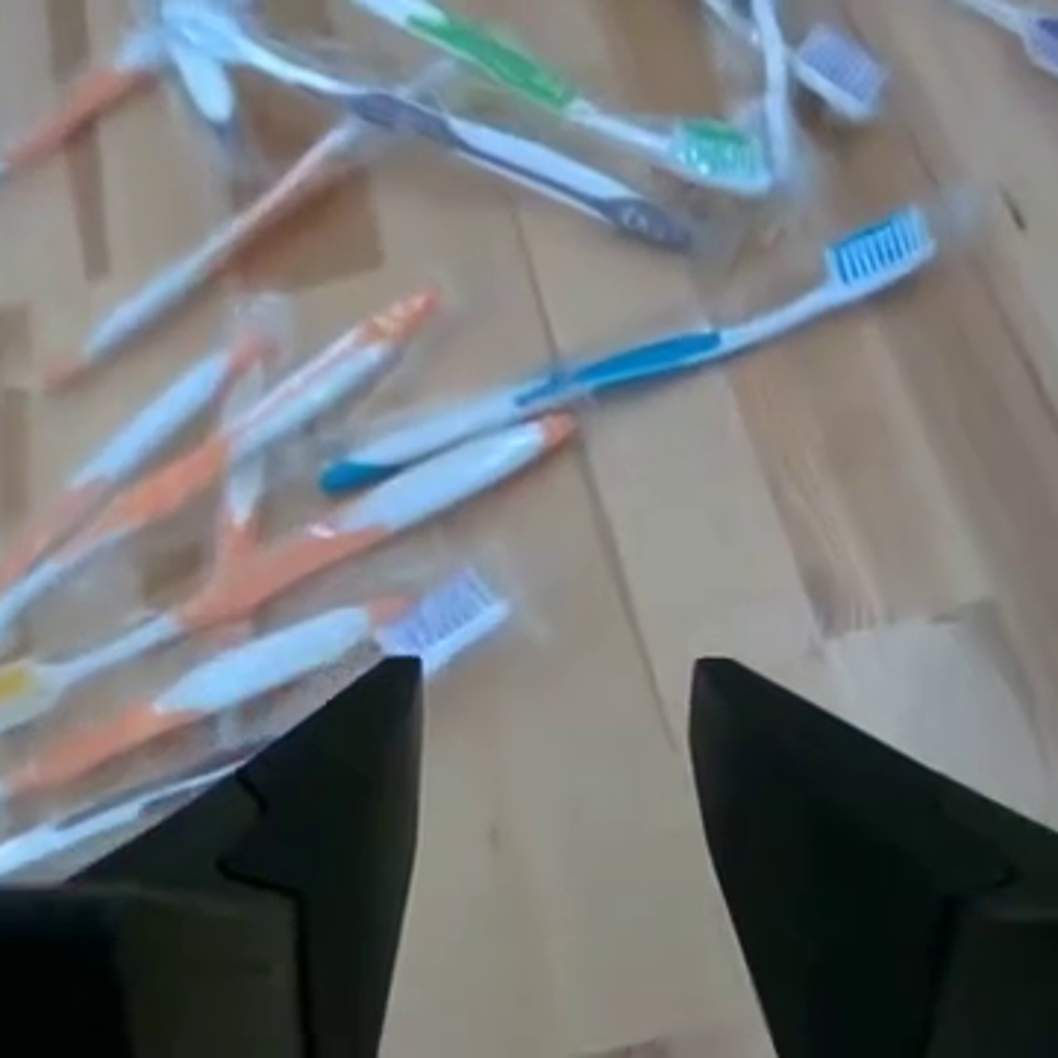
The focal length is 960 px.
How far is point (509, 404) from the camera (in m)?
0.271
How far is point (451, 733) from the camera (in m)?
0.247
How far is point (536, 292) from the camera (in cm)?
28.7
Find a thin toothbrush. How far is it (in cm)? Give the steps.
Pixel: (883, 251)
Edges: (327, 489), (931, 234)
Size in pixels = sqrt((931 - 327)^2 + (489 - 234)^2) = 656 px
True size ≈ 18.3 cm
Distance from the camera = focal length * true size / size in pixels = 960 * 18.3 / 656 = 26.8 cm
